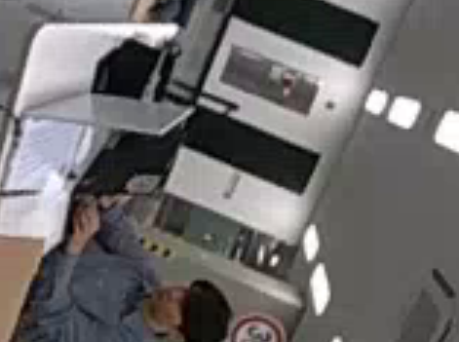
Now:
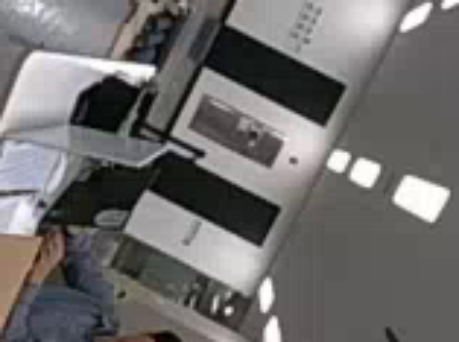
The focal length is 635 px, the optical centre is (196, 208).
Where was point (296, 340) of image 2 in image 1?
[342, 287]
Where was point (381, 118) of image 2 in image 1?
[417, 55]
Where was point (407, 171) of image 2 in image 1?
[449, 106]
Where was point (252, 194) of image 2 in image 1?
[290, 143]
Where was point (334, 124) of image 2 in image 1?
[370, 64]
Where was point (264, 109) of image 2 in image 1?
[296, 55]
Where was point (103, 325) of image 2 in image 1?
[145, 289]
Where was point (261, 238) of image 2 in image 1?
[302, 186]
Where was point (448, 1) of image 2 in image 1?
out of view
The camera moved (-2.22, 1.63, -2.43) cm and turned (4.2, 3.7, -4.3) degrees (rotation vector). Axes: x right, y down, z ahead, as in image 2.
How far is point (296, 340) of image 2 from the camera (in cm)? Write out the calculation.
Match in image 1: (342, 287)
Lens distortion: small
Without the rotation = (342, 287) rotated by (-4.2, -3.7, 4.3) degrees = (293, 343)
Disparity in x = 293 - 296 = -3 px, too small to triangulate
Estimated depth ≈ 684.5 cm
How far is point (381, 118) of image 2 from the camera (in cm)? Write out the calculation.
Match in image 1: (417, 55)
Lens distortion: small
Without the rotation = (417, 55) rotated by (-4.2, -3.7, 4.3) degrees = (378, 121)
Disparity in x = 378 - 381 = -3 px, too small to triangulate
Estimated depth ≈ 824.3 cm
